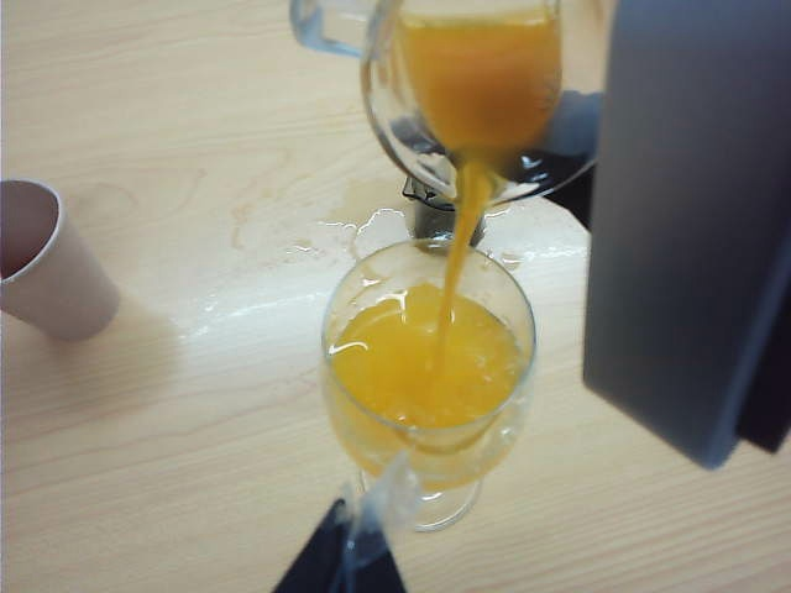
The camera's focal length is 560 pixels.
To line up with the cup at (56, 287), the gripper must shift left.
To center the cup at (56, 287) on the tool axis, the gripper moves 19.8 cm left and 7.6 cm down.
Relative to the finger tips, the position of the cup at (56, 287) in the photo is higher.
